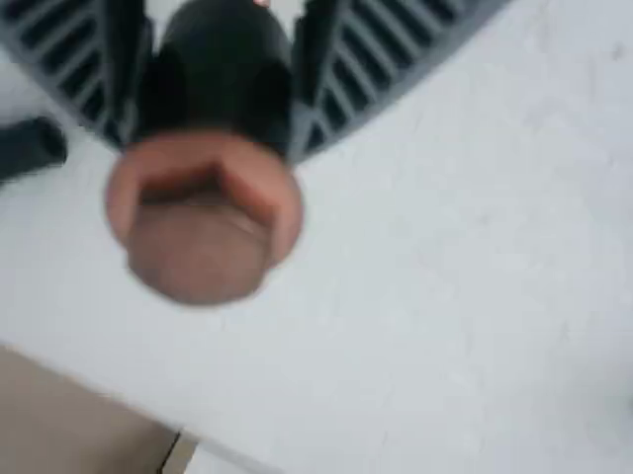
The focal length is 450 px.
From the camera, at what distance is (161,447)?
0.829ft

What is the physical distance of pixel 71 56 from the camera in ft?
0.34

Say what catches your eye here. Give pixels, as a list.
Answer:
- black sleeve [223,64]

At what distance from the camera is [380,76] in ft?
0.34

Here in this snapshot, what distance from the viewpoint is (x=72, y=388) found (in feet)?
0.89

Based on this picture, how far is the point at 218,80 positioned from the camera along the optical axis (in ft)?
0.36

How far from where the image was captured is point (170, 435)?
256 mm

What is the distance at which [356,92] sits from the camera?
0.11 metres
